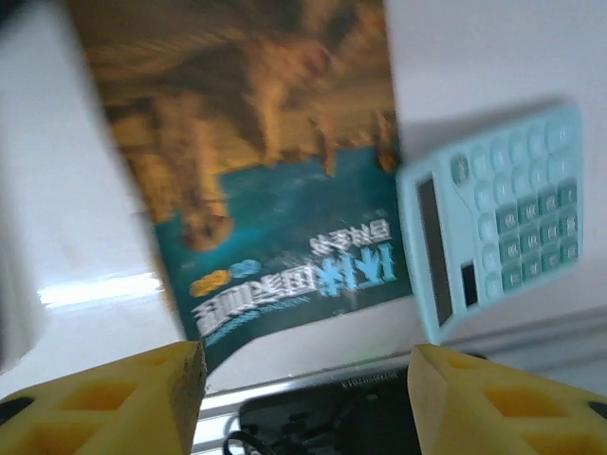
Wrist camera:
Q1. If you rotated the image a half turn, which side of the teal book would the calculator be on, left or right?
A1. Left

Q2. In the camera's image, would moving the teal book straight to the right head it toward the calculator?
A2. Yes

